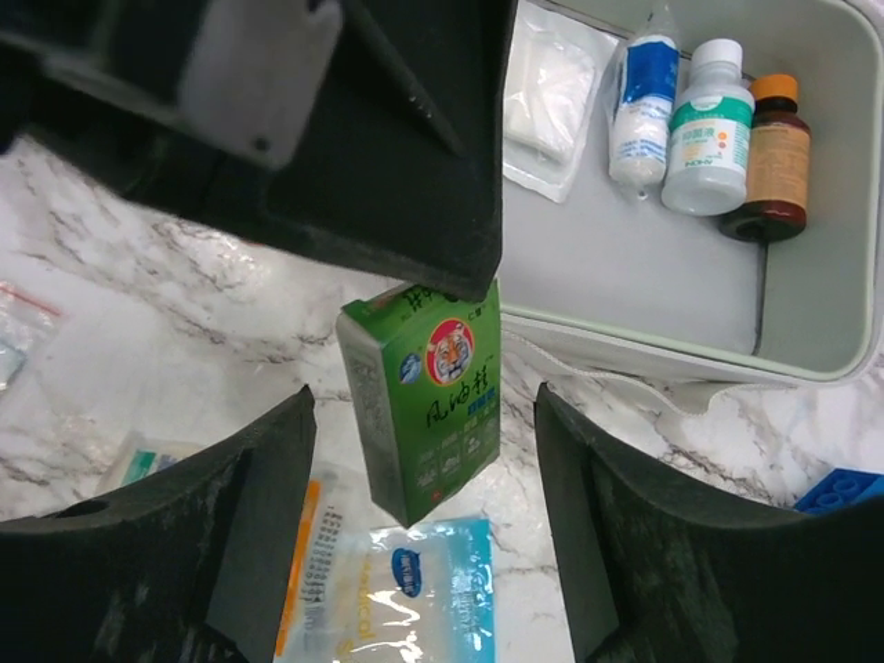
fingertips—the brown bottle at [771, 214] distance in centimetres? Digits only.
27.2
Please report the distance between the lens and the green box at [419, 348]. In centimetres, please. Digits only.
10.8
